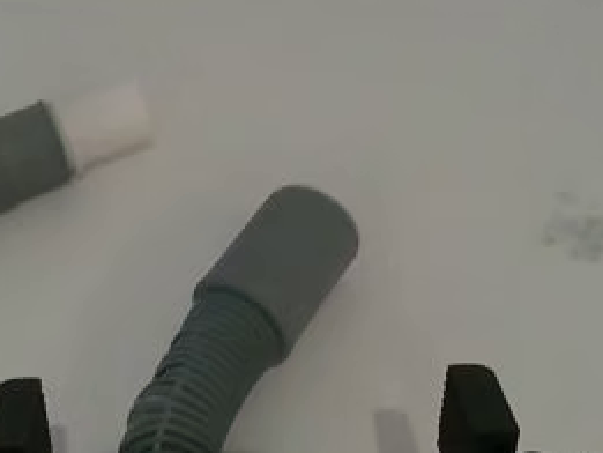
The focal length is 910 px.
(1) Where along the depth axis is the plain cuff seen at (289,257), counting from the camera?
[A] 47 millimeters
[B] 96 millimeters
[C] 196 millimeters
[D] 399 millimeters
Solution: C
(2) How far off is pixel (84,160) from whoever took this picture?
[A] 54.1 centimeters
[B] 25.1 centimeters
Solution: B
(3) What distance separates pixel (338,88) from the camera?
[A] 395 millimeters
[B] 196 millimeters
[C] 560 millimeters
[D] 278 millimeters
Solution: D
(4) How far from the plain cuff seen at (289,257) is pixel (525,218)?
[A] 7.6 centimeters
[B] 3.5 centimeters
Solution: A
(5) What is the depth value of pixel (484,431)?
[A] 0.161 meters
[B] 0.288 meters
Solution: A
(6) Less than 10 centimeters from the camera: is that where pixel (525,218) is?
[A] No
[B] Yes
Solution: A
